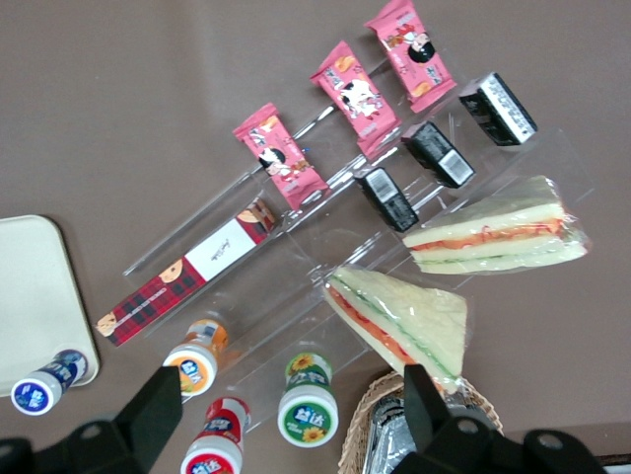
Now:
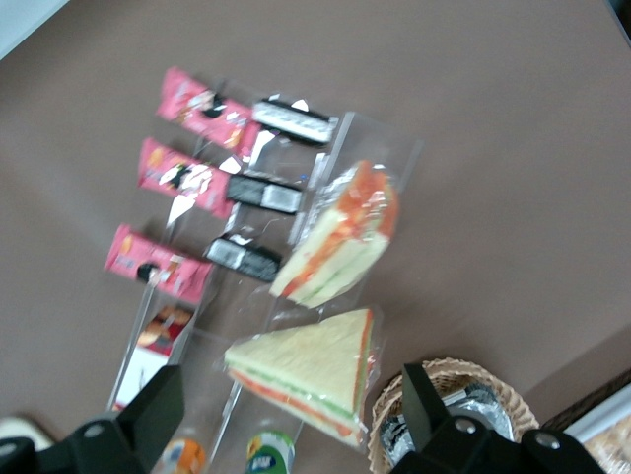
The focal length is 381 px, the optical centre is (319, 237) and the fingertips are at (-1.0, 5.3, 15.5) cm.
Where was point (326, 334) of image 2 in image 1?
[435, 300]
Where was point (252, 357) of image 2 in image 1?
[369, 286]
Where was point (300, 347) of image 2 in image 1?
[412, 299]
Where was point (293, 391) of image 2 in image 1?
[400, 333]
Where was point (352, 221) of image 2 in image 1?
[563, 223]
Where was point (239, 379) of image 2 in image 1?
[329, 297]
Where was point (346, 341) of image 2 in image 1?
[453, 315]
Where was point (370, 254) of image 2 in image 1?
[555, 257]
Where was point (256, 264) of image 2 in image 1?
[400, 209]
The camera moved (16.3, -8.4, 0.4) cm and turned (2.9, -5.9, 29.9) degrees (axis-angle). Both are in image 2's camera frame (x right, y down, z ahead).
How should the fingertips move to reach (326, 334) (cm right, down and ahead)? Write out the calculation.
In image 1: (435, 300)
Lens distortion: small
Corrected for the turn = (435, 300) rotated by (-2.9, 5.9, -29.9) degrees = (501, 242)
Parallax in x = 501 − 326 = 175 px
Pixels from centre = 501 − 319 = 182 px
Depth = (focal length × move right − pixels from centre × move ahead) ÷ parallax = (381 × 16.3 − 182 × 0.4) ÷ 175 = (6210.3 − 72.8) ÷ 175 = 6137.5 ÷ 175 = 35.1 cm
Right of the camera = (x − centre x) × depth ÷ focal length = (326 − 319) × 35.1 ÷ 381 = 0.6 cm
Down from the camera = (y − centre y) × depth ÷ focal length = (334 − 237) × 35.1 ÷ 381 = 8.9 cm
From the fingertips = (right, down, depth) − fingertips = (0.6, 8.9, 35.1) − (-1.0, 5.3, 15.5) = (1.6, 3.6, 19.6) cm
Between the fingers? no
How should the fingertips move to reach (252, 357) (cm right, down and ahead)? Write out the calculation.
In image 1: (369, 286)
Lens distortion: small
Corrected for the turn = (369, 286) rotated by (-2.9, 5.9, -29.9) degrees = (432, 264)
Parallax in x = 432 − 252 = 180 px
Pixels from centre = 432 − 319 = 113 px
Depth = (focal length × move right − pixels from centre × move ahead) ÷ parallax = (381 × 16.3 − 113 × 0.4) ÷ 180 = (6210.3 − 45.2) ÷ 180 = 6165.1 ÷ 180 = 34.3 cm
Right of the camera = (x − centre x) × depth ÷ focal length = (252 − 319) × 34.3 ÷ 381 = -6.0 cm
Down from the camera = (y − centre y) × depth ÷ focal length = (357 − 237) × 34.3 ÷ 381 = 10.8 cm
From the fingertips = (right, down, depth) − fingertips = (-6.0, 10.8, 34.3) − (-1.0, 5.3, 15.5) = (-5.0, 5.5, 18.8) cm
Between the fingers? no
